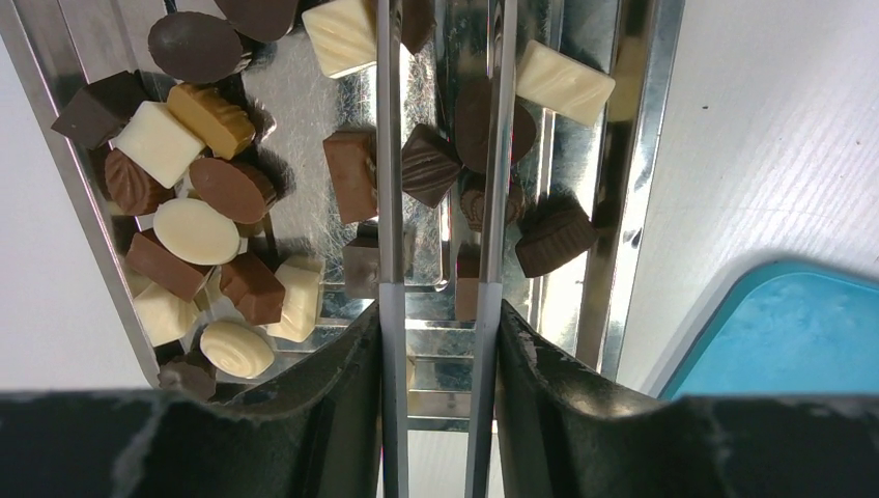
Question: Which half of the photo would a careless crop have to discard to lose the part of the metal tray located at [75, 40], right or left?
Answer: left

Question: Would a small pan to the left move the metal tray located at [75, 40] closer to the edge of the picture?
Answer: no

